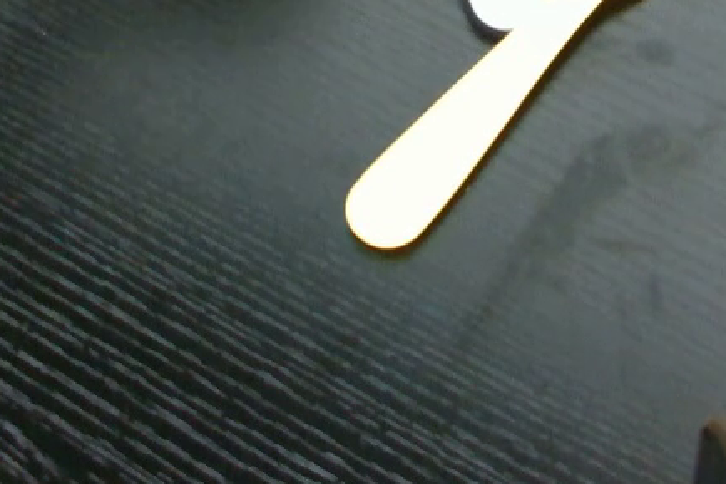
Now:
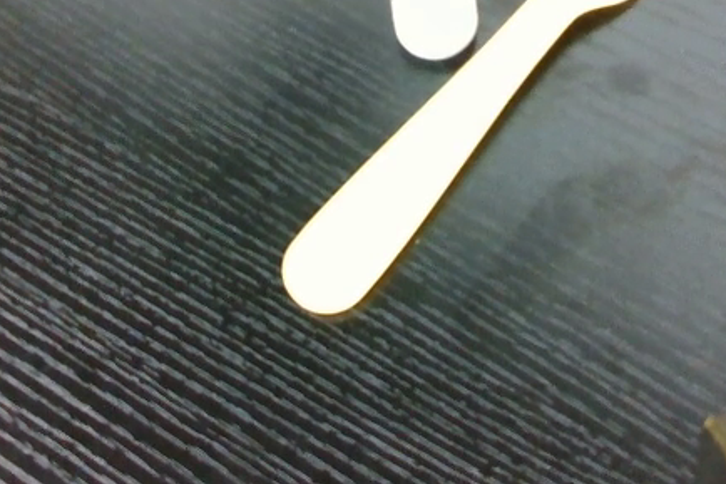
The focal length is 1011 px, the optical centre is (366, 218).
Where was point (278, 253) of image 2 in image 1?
[339, 198]
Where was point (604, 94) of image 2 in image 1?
[633, 64]
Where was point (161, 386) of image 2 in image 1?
[227, 315]
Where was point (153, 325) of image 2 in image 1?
[219, 262]
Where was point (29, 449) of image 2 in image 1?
[100, 374]
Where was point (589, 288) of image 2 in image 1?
[629, 230]
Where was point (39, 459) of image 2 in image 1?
[110, 383]
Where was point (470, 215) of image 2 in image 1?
[516, 166]
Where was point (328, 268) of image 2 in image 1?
[386, 210]
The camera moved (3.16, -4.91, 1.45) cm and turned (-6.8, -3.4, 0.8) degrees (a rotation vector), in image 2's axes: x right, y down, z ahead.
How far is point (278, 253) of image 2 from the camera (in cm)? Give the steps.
Same point in image 1: (339, 198)
Lens distortion: small
With the camera's turn undone = (339, 198) rotated by (6.8, 3.4, -0.8) degrees = (398, 77)
Disparity in y = 77 - 253 = -176 px
Pixels from centre = 77 - 218 = -141 px
Depth = (focal length · move down - pixels from centre · move ahead) / disparity = (1011 · (-4.91) - (-141) · 1.45) / (-176) = (-4964.01 - (-204.45)) / (-176) = -4759.56 / (-176) = 27.0 cm
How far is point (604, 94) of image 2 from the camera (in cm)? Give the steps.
Same point in image 1: (633, 64)
Lens distortion: small
With the camera's turn undone = (633, 64) rotated by (6.8, 3.4, -0.8) degrees = (703, -70)
Disparity in y = -70 - 94 = -164 px
Pixels from centre = -70 - 218 = -288 px
Depth = (focal length · move down - pixels from centre · move ahead) / disparity = (1011 · (-4.91) - (-288) · 1.45) / (-164) = (-4964.01 - (-417.6)) / (-164) = -4546.41 / (-164) = 27.7 cm
